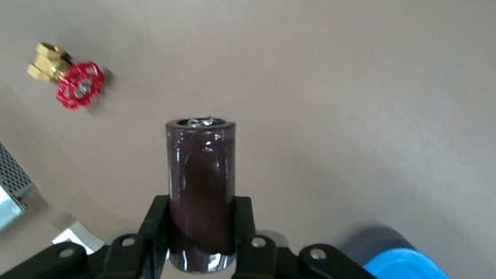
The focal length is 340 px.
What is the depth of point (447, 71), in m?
0.33
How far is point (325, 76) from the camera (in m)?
0.34
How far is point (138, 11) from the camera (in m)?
0.35
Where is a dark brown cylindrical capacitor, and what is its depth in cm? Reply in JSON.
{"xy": [201, 193], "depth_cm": 14.0}
